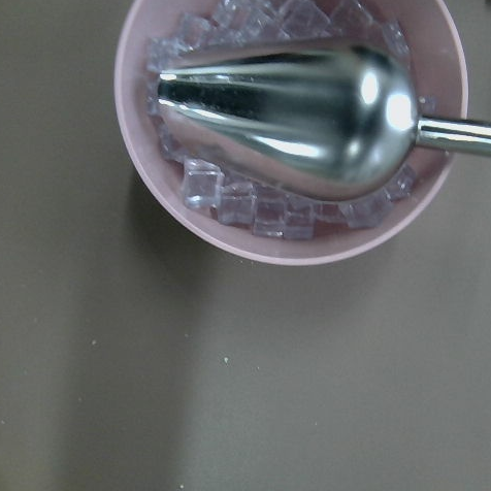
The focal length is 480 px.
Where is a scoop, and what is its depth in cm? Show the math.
Pixel: (317, 119)
Edge pixels: (374, 46), (387, 181)
Apparent size = sqrt((387 - 374)**2 + (181 - 46)**2) = 136 px
Actual size ~ 7.3 cm
Distance from the camera = focal length * actual size / apparent size = 480 * 7.3 / 136 = 25.8 cm
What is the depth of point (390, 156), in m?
0.261
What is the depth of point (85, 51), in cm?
35.3
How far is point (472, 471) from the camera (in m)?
0.367
